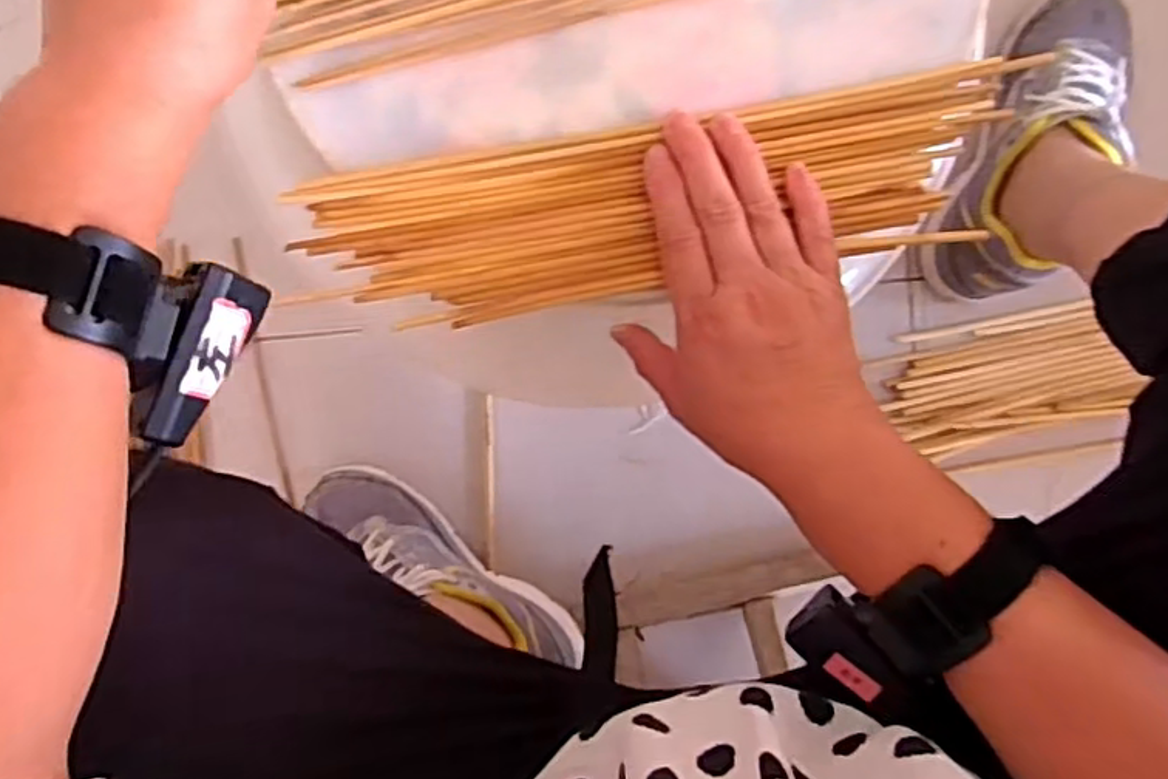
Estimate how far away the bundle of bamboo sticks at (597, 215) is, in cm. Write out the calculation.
Endpoints: (290, 245), (990, 119)
Actual size ≈ 31.7 cm
Size in pixels = √((990 − 290)² + (245 − 119)²) = 711 px
Focal length ≈ 880 px
Depth = focal length × actual size ÷ size in pixels = 880 × 31.7 ÷ 711 = 39.2 cm
